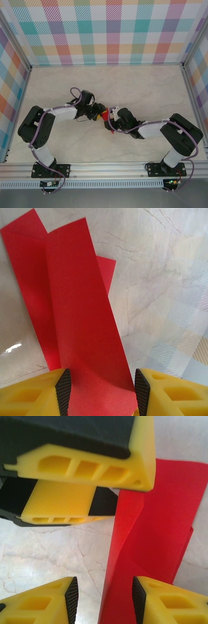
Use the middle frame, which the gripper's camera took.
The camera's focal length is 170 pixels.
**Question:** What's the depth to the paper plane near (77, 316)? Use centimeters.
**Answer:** Around 8.3 centimeters.

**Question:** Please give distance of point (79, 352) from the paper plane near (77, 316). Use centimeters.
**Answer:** Around 2.0 centimeters.

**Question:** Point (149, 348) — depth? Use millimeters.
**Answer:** Around 249 millimeters.

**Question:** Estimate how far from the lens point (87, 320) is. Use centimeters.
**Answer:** Around 8.2 centimeters.

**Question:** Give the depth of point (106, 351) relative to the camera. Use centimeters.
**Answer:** Around 8.6 centimeters.

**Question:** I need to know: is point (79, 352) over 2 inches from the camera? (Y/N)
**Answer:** Y.

